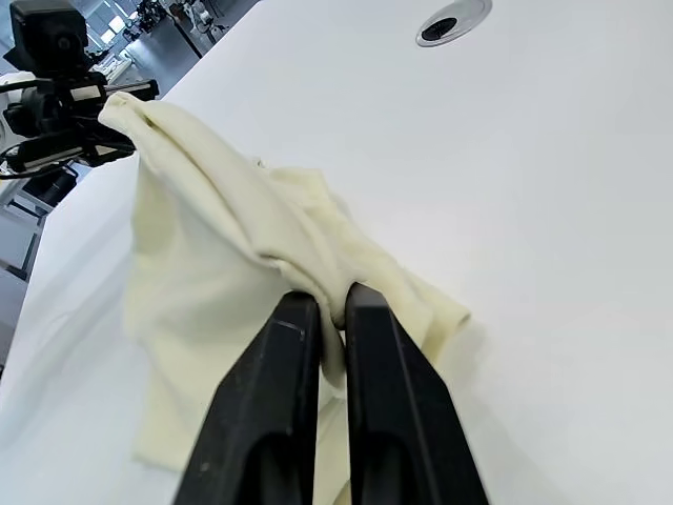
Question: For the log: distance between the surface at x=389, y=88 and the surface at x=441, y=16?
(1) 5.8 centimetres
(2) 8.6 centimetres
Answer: (2) 8.6 centimetres

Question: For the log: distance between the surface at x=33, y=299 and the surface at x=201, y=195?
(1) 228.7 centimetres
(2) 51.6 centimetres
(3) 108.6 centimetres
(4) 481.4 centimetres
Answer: (2) 51.6 centimetres

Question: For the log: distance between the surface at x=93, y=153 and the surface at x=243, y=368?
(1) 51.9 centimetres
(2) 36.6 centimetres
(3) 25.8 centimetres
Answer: (3) 25.8 centimetres

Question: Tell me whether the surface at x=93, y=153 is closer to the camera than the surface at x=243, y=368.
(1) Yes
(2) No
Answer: (2) No

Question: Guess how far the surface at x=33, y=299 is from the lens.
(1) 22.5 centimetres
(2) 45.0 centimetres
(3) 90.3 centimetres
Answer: (2) 45.0 centimetres

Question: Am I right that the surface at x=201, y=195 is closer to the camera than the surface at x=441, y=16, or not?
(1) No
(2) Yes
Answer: (2) Yes

